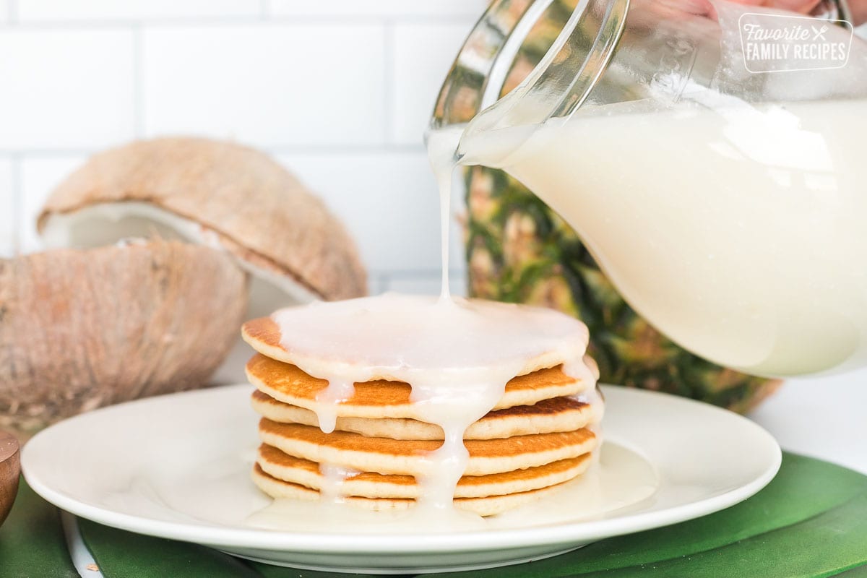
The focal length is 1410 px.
How wide does the hand have to open to take the coconut half at column 212, row 218? Round it. Reply in plain English.
My estimate is 4 inches.
how far is the coconut half at column 212, row 218 from the plate rim at column 411, row 540 in real life
Round it. Reply in plain English.
10 inches or so.
The coconut half at column 212, row 218 or the pancake at column 420, row 429, farther from camera? Reply in plain English.
Probably the coconut half.
Which one is physically bigger: the pancake at column 420, row 429, or the plate rim? Reply in plain English.
my pick is the plate rim
